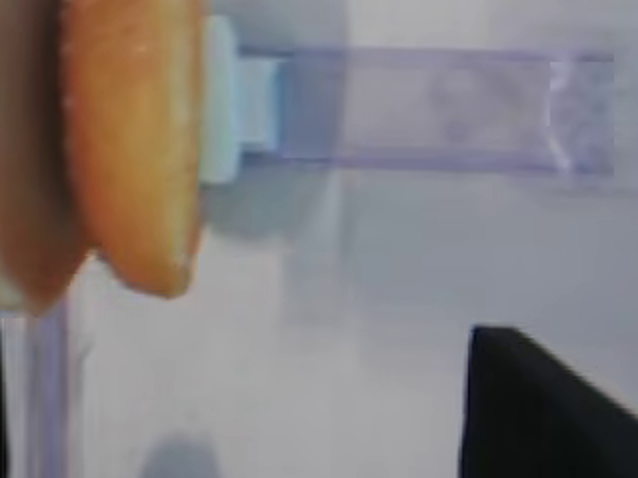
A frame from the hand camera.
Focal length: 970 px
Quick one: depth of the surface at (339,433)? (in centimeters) 28.0 cm or so.
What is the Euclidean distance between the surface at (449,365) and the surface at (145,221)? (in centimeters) Just about 11.9 cm.
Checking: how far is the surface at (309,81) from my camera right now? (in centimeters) 26.8 cm.
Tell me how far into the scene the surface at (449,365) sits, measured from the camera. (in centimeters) Somewhere near 27.6 cm.
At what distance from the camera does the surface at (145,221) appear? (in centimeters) The camera is 18.7 cm from the surface at (145,221).
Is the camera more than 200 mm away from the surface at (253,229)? Yes
